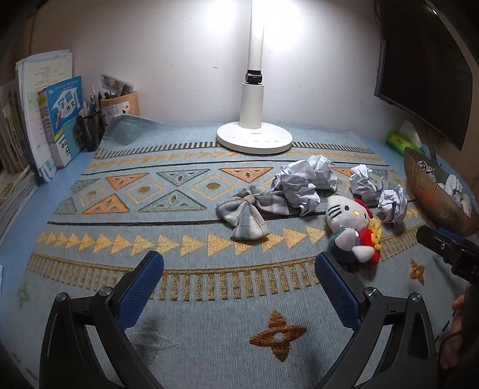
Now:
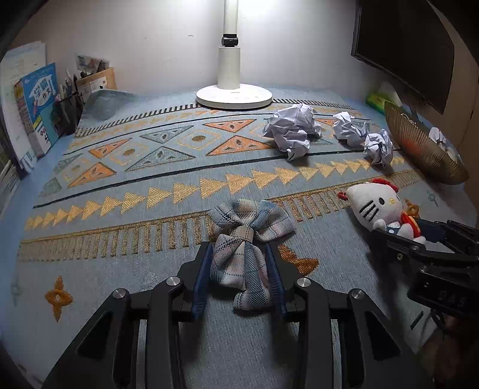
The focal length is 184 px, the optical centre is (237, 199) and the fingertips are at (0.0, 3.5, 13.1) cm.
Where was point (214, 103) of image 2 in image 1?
[233, 145]
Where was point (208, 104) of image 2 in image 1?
[227, 145]
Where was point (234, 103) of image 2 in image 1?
[253, 147]
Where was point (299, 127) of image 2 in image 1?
[309, 180]
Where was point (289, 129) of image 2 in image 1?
[302, 186]
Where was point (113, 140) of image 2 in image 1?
[130, 171]
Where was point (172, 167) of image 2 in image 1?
[184, 216]
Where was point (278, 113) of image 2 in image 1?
[291, 169]
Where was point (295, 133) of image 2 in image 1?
[307, 188]
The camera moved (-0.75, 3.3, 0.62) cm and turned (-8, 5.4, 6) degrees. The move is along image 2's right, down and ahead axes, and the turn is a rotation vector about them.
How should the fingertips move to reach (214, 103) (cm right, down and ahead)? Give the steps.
In image 1: (233, 145)
Lens distortion: too large to triangulate
Depth ~ 28.5 cm
Right of the camera ~ -3.9 cm
Down from the camera ~ -16.6 cm
Offset = (right, down, depth) - fingertips = (-3.9, -16.6, 28.5) - (0.0, 3.5, 13.1) = (-3.9, -20.1, 15.4) cm
If I closed now, would that point be between the fingertips? no
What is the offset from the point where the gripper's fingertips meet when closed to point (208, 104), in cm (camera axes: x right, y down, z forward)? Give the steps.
In image 1: (227, 145)
Lens distortion: too large to triangulate
Depth ~ 29.3 cm
Right of the camera ~ -5.1 cm
Down from the camera ~ -16.8 cm
Offset = (right, down, depth) - fingertips = (-5.1, -16.8, 29.3) - (0.0, 3.5, 13.1) = (-5.1, -20.3, 16.2) cm
If I closed now, would that point be between the fingertips? no
